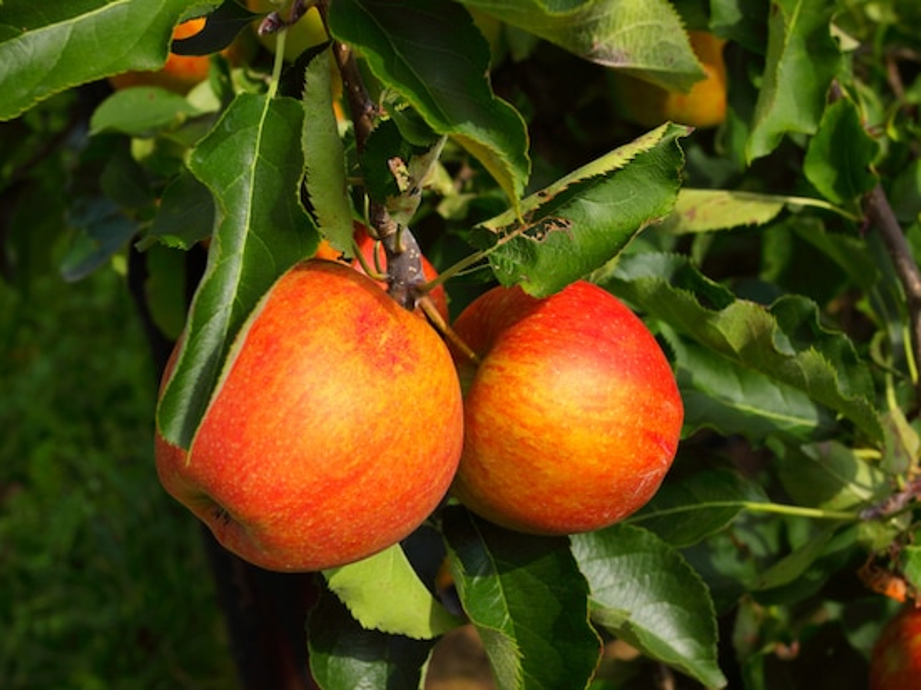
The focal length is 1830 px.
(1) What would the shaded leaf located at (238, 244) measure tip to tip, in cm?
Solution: Approx. 9.0 centimetres.
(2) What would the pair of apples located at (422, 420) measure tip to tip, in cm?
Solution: Approx. 13.8 centimetres.
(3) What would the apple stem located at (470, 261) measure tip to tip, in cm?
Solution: Approx. 3.3 centimetres.
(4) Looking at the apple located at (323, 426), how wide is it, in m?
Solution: Approx. 0.078 metres.
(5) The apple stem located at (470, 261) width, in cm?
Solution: Approx. 0.3 centimetres.
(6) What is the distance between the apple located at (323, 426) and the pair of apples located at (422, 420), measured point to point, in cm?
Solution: Approx. 2.7 centimetres.
